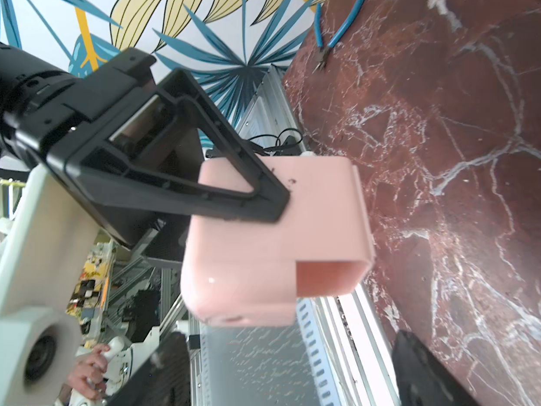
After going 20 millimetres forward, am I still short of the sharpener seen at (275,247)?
yep
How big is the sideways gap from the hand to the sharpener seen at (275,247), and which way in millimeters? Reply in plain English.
Probably 6 millimetres left.
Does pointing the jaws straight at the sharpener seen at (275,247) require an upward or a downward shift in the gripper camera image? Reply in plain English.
Up, as the camera sees it.
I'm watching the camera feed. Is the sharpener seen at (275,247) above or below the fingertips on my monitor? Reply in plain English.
In the photo, the sharpener seen at (275,247) is above the fingertips.
